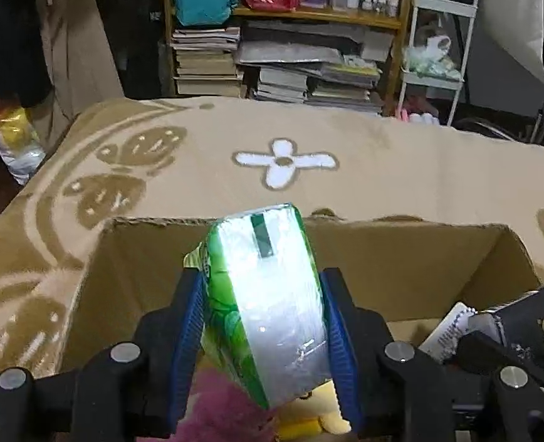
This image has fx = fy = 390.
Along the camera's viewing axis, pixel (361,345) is 8.3 cm out.
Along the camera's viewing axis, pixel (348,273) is 23.3 cm out.
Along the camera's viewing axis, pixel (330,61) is 107.1 cm out.
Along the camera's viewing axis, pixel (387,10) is 98.4 cm out.
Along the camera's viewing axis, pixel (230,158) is 42.4 cm out.
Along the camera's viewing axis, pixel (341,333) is 8.8 cm out.
